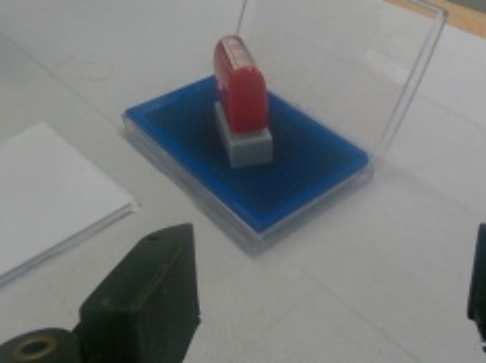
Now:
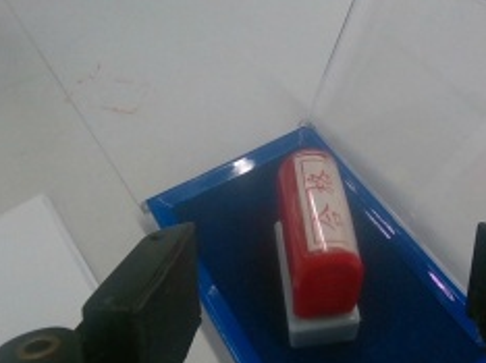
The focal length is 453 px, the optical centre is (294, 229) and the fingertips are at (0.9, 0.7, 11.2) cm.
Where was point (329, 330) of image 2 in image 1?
[253, 147]
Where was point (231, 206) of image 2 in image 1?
[185, 110]
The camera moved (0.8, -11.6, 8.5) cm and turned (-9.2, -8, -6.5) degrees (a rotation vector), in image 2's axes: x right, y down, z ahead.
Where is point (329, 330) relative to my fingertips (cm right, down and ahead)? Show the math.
In image 1: (253, 147)
Lens distortion: small
With the camera's turn undone = (253, 147) rotated by (9.2, 8, 6.5) degrees = (330, 68)
Disparity in y = 68 - 330 = -262 px
Pixels from centre = 68 - 229 = -161 px
Depth = (focal length · move down - pixels from centre · move ahead) / disparity = (453 · (-11.6) - (-161) · 8.5) / (-262) = (-5254.8 - (-1368.5)) / (-262) = -3886.3 / (-262) = 14.8 cm
Right of the camera = (x - centre x) · depth / focal length = (329 - 294) · 14.8 / 453 = 1.1 cm
Down from the camera = (y - centre y) · depth / focal length = (330 - 229) · 14.8 / 453 = 3.3 cm
From the fingertips = (right, down, depth) - fingertips = (1.1, 3.3, 14.8) - (0.9, 0.7, 11.2) = (0.2, 2.6, 3.6) cm
Would the fingertips close on that exact spot? no
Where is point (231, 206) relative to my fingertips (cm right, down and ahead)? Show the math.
In image 1: (185, 110)
Lens distortion: small
With the camera's turn undone = (185, 110) rotated by (9.2, 8, 6.5) degrees = (265, 23)
Disparity in y = 23 - 206 = -183 px
Pixels from centre = 23 - 229 = -206 px
Depth = (focal length · move down - pixels from centre · move ahead) / disparity = (453 · (-11.6) - (-206) · 8.5) / (-183) = (-5254.8 - (-1751)) / (-183) = -3503.8 / (-183) = 19.1 cm
Right of the camera = (x - centre x) · depth / focal length = (231 - 294) · 19.1 / 453 = -2.7 cm
Down from the camera = (y - centre y) · depth / focal length = (206 - 229) · 19.1 / 453 = -1.0 cm
From the fingertips = (right, down, depth) - fingertips = (-2.7, -1.0, 19.1) - (0.9, 0.7, 11.2) = (-3.6, -1.7, 7.9) cm
Would the fingertips close on that exact spot? no
